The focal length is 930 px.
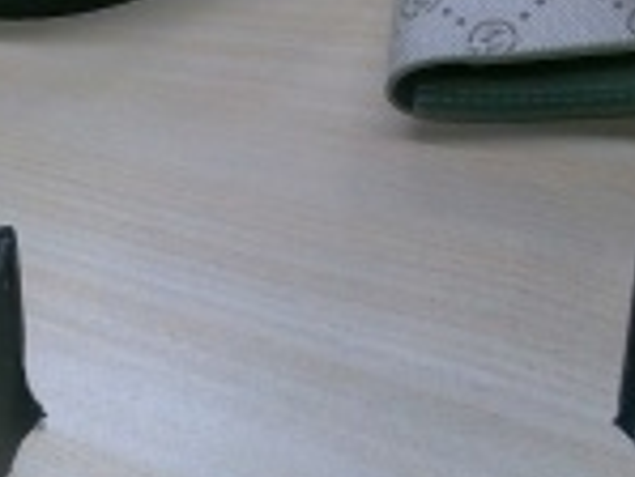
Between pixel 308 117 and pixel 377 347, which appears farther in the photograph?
pixel 308 117

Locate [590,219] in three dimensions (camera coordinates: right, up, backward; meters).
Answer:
(0.047, 0.003, -0.166)

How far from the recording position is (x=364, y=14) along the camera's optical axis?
204 millimetres

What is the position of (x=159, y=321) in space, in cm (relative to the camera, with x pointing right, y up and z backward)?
(-3.0, -1.5, -17.1)

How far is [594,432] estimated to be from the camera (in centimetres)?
14.6

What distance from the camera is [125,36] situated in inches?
8.46

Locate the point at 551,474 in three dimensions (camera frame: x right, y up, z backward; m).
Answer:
(0.035, -0.036, -0.144)

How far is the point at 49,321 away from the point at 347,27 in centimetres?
8.9

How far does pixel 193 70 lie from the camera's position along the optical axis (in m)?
0.204

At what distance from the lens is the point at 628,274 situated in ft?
0.523

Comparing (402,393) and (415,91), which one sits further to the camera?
(415,91)

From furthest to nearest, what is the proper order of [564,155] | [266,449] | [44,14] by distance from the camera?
1. [44,14]
2. [564,155]
3. [266,449]

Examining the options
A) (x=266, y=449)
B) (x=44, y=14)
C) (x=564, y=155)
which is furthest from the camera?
(x=44, y=14)

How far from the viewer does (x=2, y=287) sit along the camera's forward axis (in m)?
0.092

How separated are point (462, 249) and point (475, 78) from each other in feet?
0.109

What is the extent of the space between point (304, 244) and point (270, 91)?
0.132 ft

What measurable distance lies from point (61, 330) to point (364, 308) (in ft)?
0.189

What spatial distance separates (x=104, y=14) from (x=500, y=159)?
10.4cm

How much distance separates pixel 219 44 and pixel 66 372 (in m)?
0.082

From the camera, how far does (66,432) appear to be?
0.532 feet

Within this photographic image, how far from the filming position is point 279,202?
0.593 feet

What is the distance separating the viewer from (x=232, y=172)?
7.35 inches
